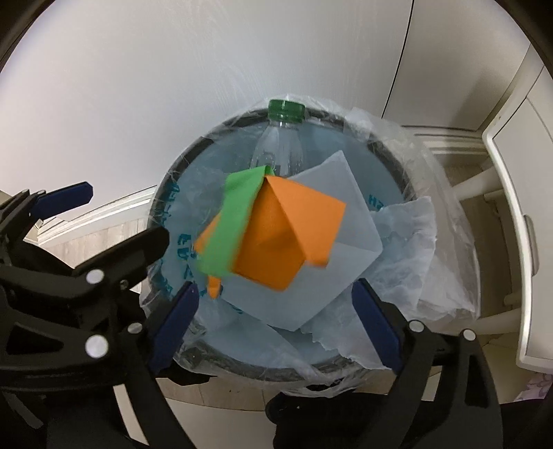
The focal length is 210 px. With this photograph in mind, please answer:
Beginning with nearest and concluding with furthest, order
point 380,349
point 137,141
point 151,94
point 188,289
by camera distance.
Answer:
point 380,349
point 188,289
point 151,94
point 137,141

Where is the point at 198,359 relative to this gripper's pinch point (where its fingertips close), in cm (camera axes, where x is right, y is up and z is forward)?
(-6.1, -6.5, 0.7)

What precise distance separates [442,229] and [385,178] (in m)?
0.06

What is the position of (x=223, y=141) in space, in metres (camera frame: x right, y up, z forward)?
(-0.049, 0.084, 0.188)

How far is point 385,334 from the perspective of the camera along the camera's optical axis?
70 millimetres

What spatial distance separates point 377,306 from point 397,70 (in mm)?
339

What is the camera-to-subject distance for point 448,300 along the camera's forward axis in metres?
0.10

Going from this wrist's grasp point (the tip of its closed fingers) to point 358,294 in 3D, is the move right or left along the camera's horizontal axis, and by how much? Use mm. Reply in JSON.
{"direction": "right", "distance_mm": 41}

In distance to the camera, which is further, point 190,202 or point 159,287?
point 190,202

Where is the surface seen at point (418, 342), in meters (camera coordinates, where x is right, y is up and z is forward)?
(0.051, -0.040, 0.055)

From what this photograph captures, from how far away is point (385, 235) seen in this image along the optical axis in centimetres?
14.6

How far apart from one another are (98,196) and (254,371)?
1.756 feet

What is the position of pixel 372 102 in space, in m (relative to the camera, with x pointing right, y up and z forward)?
(0.161, 0.208, 0.278)

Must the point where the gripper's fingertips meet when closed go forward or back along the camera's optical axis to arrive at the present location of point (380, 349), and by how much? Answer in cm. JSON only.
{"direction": "back", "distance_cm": 5.8}

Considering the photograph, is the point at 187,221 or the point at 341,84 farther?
the point at 341,84

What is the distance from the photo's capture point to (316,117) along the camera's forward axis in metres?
0.16

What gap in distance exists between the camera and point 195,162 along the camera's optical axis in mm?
191

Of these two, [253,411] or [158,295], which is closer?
[158,295]

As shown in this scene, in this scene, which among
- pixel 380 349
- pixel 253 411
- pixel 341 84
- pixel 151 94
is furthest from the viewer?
pixel 253 411

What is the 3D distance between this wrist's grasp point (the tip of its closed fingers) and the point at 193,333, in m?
0.10

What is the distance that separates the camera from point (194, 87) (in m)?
0.22

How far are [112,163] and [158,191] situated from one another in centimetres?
26.5

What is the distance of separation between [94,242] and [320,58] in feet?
2.52

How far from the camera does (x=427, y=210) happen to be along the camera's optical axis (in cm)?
11.4

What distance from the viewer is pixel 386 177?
0.468ft

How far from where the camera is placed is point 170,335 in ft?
0.24

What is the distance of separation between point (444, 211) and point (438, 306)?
0.201 ft
